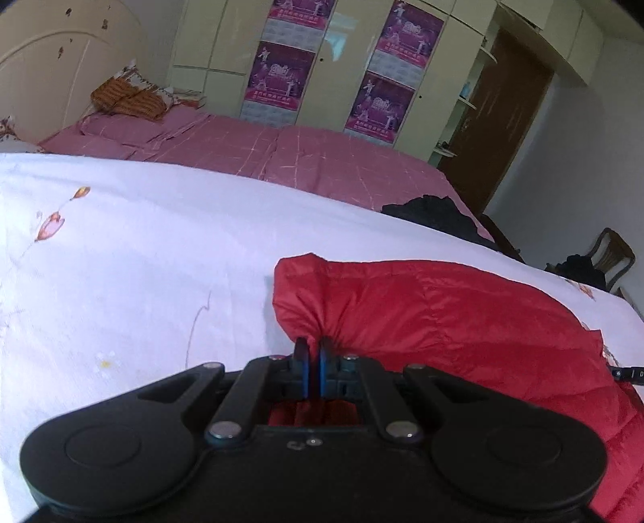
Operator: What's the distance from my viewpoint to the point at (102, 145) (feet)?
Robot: The image puts the point at (102, 145) at a depth of 2.4 feet.
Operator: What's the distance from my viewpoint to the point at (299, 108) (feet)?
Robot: The image puts the point at (299, 108) at a depth of 5.8 feet.
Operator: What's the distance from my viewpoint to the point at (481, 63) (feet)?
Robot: The image puts the point at (481, 63) at a depth of 5.8 feet.
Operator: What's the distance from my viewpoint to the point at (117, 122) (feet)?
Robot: The image puts the point at (117, 122) at a depth of 2.9 feet.
